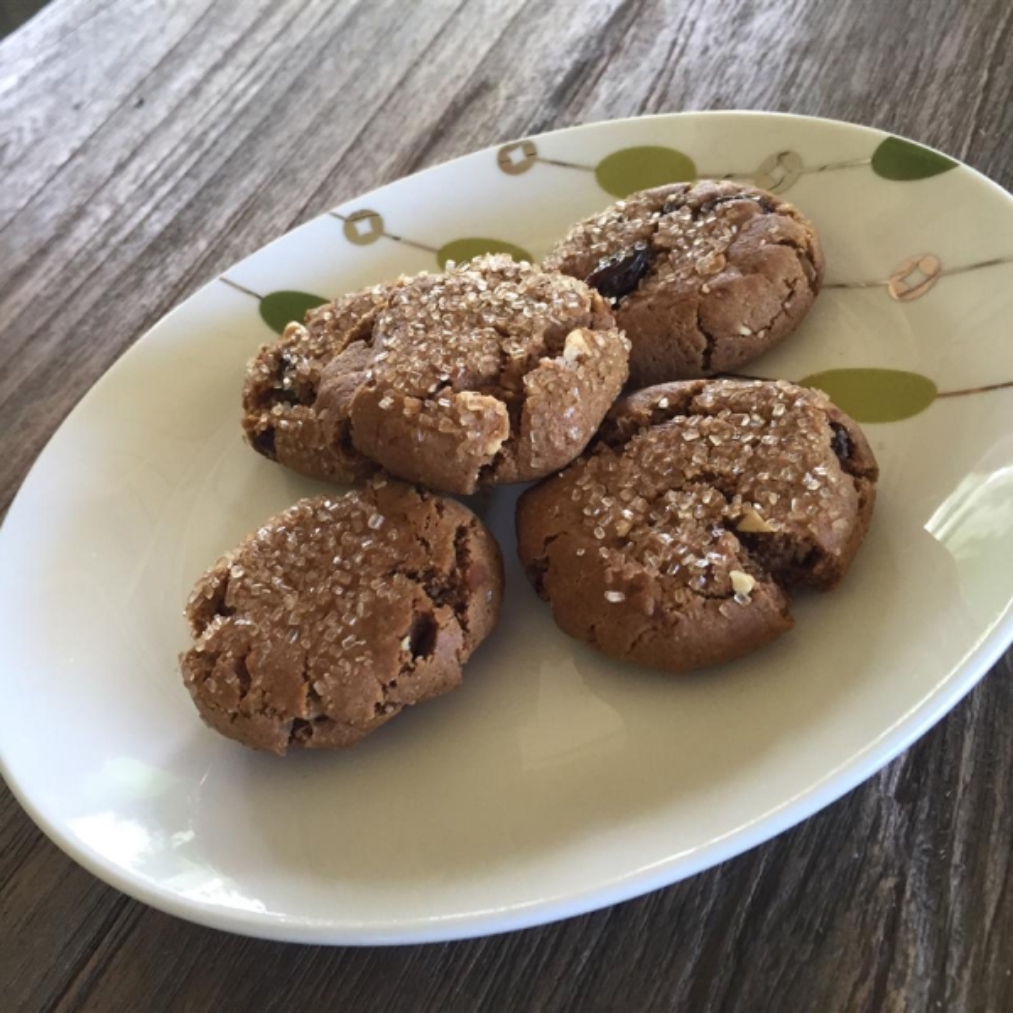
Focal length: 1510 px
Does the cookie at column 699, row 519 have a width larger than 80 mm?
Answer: no
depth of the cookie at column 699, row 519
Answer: approx. 10.8 in
